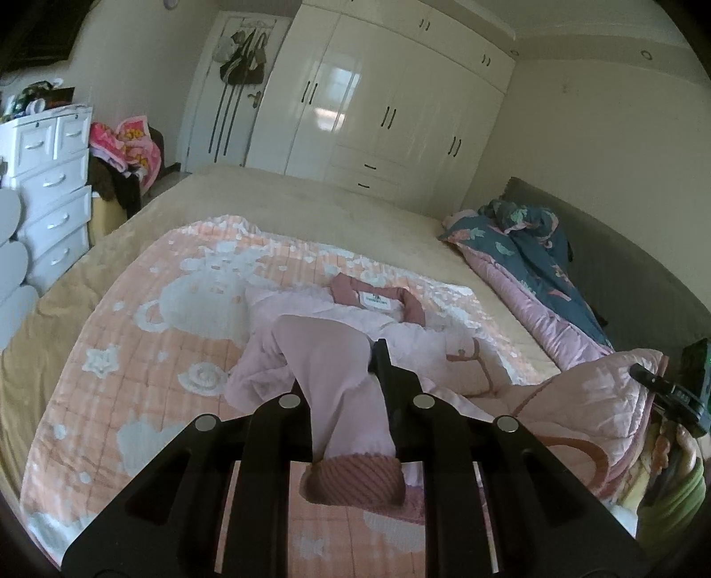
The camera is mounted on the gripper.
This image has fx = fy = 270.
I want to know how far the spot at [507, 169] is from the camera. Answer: 2.29 metres
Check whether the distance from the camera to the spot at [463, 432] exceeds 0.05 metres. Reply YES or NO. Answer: YES
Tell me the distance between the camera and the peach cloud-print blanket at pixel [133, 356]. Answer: 0.29 metres
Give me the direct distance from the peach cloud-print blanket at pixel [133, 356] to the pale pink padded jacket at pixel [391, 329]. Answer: 0.43 metres
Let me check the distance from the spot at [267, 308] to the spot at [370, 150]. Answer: 2.49 metres
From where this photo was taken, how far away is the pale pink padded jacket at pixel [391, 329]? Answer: 0.47 metres
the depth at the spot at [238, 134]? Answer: 2.51 metres
